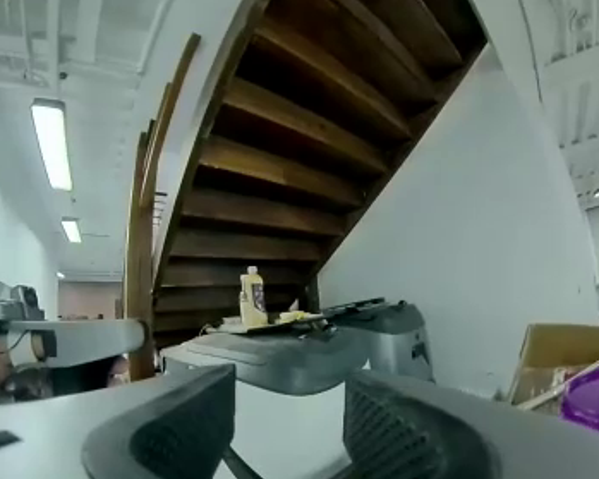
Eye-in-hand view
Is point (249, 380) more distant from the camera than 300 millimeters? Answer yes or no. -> yes
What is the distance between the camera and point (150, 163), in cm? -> 139.2 centimeters
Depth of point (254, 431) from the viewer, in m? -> 0.544 meters
